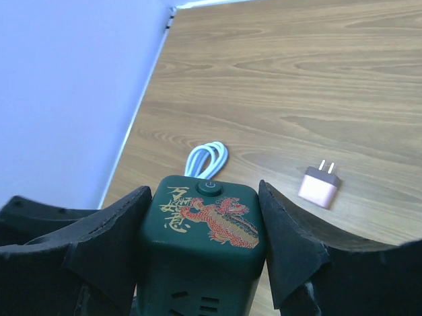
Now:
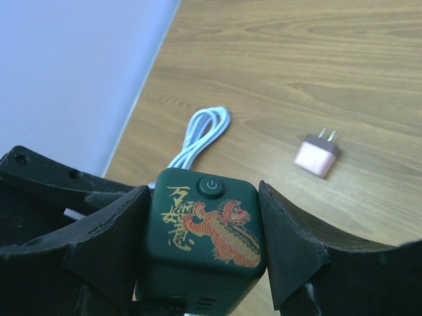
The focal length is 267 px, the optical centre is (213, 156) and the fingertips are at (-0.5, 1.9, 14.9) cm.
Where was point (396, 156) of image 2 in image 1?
[393, 184]
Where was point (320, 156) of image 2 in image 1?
[323, 189]
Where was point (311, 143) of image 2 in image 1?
[313, 176]
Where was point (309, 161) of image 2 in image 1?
[313, 194]
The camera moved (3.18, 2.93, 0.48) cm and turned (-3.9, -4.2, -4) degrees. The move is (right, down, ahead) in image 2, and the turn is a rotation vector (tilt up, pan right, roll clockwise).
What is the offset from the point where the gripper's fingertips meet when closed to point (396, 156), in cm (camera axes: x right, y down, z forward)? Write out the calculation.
Same point in image 1: (393, 184)
Lens distortion: small
Corrected for the turn = (393, 184) rotated by (3.9, 4.2, 4) degrees = (420, 181)
Disparity in y = 181 - 156 = 25 px
Pixels from centre = 181 - 156 = 25 px
Depth = (focal length * move down - pixels from centre * move ahead) / disparity = (267 * 2.93 - 25 * 0.48) / 25 = (782.31 - 12) / 25 = 770.31 / 25 = 30.8 cm
Right of the camera: about 21.5 cm
Down from the camera: about 0.0 cm
Offset = (right, down, depth) - fingertips = (21.5, 0.0, 30.8) - (-0.5, 1.9, 14.9) = (22.0, -1.9, 15.9) cm
Between the fingers? no
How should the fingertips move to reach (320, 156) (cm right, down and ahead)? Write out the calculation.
Same point in image 1: (323, 189)
Lens distortion: small
Corrected for the turn = (323, 189) rotated by (3.9, 4.2, 4) degrees = (344, 180)
Disparity in x = 344 - 320 = 24 px
Pixels from centre = 344 - 213 = 131 px
Depth = (focal length * move right - pixels from centre * move ahead) / disparity = (267 * 3.18 - 131 * 0.48) / 24 = (849.06 - 62.88) / 24 = 786.18 / 24 = 32.8 cm
Right of the camera = (x - centre x) * depth / focal length = (320 - 213) * 32.8 / 267 = 13.1 cm
Down from the camera = (y - centre y) * depth / focal length = (156 - 156) * 32.8 / 267 = 0.0 cm
Offset = (right, down, depth) - fingertips = (13.1, 0.0, 32.8) - (-0.5, 1.9, 14.9) = (13.6, -1.9, 17.9) cm
Between the fingers? no
